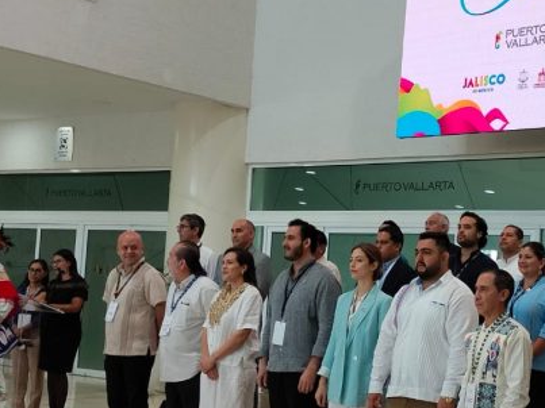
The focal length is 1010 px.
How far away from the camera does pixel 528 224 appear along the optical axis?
8.68 meters

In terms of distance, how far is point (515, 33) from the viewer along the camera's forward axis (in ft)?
26.4

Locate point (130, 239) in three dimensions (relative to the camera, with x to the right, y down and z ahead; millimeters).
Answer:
(-931, 240, 6865)

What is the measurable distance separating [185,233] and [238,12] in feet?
14.0

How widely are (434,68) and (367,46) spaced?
140 cm

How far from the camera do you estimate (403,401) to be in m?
4.84

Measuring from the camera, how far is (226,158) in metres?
11.1

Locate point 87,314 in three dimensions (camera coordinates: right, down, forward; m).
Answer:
(-2.27, 1.37, 12.87)

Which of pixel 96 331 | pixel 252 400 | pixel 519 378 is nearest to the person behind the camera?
pixel 519 378

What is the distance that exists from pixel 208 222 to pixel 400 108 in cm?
292

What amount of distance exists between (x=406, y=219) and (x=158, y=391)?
3.23m

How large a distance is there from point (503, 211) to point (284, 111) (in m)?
2.86

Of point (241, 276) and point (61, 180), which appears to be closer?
point (241, 276)

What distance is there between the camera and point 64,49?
948cm

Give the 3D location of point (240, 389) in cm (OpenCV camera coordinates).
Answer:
(-19, 110, 600)

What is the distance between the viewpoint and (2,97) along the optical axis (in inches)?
472

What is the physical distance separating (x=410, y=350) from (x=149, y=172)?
25.8 ft

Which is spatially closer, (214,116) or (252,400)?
(252,400)

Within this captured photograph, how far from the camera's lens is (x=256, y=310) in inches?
236

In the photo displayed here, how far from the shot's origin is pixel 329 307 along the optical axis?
566cm

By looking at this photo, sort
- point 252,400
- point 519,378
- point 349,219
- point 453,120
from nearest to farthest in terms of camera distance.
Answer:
point 519,378 < point 252,400 < point 453,120 < point 349,219

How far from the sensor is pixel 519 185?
8.80 m

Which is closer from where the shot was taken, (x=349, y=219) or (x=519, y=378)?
(x=519, y=378)
